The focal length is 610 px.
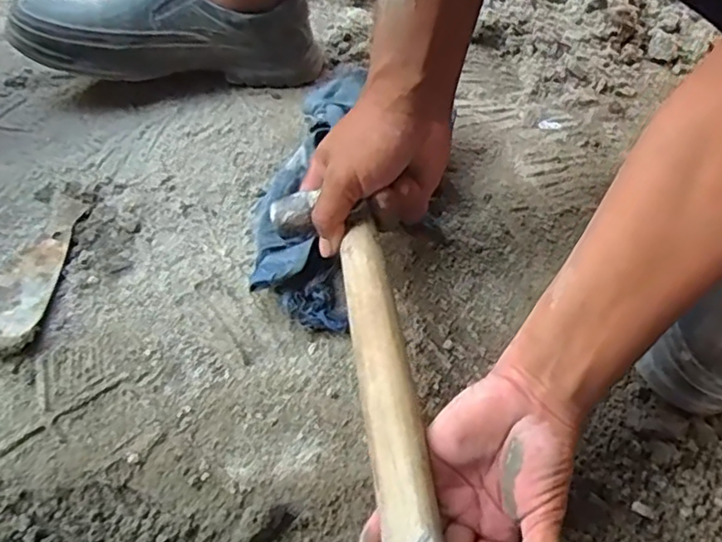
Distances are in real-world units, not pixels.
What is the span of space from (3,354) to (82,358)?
1.95 inches

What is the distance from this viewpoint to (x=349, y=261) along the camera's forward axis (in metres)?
0.395

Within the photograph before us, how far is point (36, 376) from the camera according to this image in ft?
1.339

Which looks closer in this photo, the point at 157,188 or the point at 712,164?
the point at 712,164

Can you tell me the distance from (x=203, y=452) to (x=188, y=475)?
0.016m

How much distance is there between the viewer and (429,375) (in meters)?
0.414

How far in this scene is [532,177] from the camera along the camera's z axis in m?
0.523

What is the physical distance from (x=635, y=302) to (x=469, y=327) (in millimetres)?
148

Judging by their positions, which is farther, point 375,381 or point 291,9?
point 291,9

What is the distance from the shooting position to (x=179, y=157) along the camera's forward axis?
532 millimetres

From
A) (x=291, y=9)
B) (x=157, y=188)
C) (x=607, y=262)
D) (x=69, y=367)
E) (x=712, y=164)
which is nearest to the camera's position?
(x=712, y=164)

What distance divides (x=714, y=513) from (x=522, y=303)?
0.603ft

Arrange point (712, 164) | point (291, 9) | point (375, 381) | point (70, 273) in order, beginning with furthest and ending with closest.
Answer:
point (291, 9), point (70, 273), point (375, 381), point (712, 164)

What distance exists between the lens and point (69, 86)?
2.048 ft

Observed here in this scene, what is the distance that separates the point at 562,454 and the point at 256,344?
216mm

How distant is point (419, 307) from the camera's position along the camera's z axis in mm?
445

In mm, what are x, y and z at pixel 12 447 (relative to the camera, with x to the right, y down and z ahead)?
(-211, 108, 380)

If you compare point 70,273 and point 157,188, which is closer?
point 70,273

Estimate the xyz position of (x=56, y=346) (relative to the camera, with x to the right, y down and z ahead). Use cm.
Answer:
(-20.5, 5.1, 42.2)

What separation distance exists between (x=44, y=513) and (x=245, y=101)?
1.254 feet

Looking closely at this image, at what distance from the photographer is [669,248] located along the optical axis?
28.6 centimetres

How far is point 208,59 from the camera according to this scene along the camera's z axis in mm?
581

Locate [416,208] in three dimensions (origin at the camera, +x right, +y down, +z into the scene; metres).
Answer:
(0.039, -0.043, 0.414)
